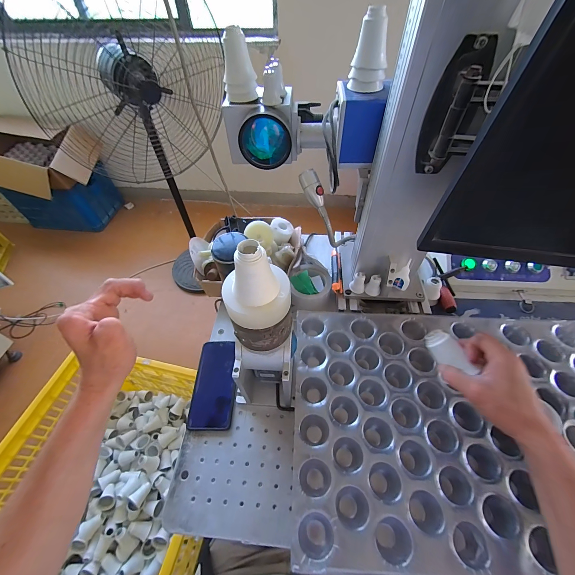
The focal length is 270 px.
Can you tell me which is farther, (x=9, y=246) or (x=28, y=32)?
(x=9, y=246)

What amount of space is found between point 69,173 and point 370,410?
7.626 ft

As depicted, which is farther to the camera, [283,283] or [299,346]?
[299,346]

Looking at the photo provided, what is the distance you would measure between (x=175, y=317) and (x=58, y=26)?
1.62 m

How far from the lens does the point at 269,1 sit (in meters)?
1.53

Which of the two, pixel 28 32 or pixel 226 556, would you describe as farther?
pixel 28 32

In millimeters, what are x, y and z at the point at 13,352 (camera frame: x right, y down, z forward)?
(-1487, 353, 1440)

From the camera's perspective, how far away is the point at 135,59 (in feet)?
2.91

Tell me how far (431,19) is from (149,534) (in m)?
1.42

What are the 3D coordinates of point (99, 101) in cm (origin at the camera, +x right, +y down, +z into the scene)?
(-60.2, -59.7, 85.2)

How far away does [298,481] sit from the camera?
1.237 feet

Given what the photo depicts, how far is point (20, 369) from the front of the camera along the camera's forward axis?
58.53 inches

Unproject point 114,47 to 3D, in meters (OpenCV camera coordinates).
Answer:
(-0.554, -0.770, 0.854)

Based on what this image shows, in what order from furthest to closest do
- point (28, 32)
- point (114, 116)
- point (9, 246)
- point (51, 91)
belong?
point (9, 246) → point (28, 32) → point (114, 116) → point (51, 91)

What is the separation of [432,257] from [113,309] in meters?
0.64

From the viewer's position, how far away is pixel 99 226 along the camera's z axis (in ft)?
7.21

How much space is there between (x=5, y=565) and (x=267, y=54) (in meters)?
2.07

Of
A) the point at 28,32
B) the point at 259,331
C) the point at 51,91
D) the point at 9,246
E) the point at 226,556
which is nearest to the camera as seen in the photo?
the point at 259,331

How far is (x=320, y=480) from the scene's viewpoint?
0.40m

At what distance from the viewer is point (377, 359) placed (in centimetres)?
49.1

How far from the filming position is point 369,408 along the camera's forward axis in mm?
434

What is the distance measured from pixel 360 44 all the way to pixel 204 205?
2.25 meters

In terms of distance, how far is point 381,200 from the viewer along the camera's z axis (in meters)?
0.43
